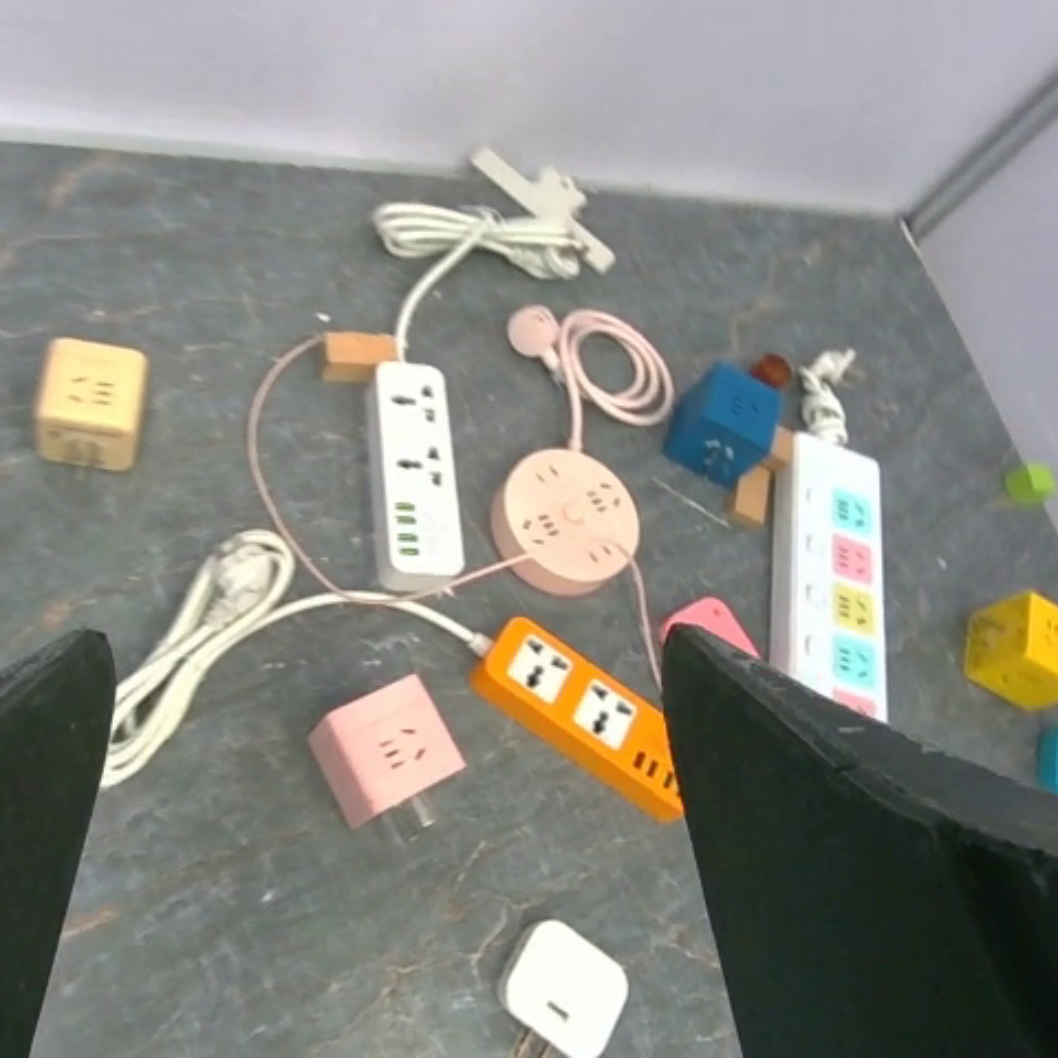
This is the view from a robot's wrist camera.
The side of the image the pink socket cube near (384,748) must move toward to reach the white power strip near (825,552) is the right.
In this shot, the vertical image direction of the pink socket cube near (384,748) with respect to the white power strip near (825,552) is down.
